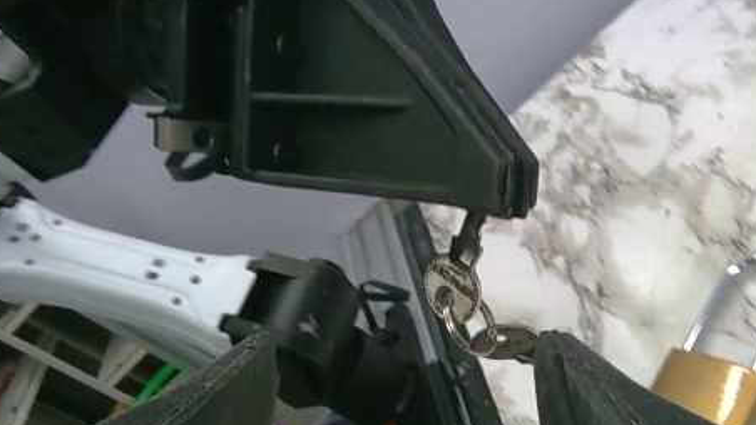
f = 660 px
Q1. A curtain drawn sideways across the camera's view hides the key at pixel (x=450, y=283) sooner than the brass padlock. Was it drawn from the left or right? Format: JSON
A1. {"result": "left"}

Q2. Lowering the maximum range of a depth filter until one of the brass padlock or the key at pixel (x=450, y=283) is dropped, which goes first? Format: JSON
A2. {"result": "the brass padlock"}

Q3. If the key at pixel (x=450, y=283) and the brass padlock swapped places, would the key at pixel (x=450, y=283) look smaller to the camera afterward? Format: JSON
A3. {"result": "yes"}

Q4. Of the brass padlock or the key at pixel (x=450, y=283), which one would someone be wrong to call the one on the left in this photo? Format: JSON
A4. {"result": "the brass padlock"}

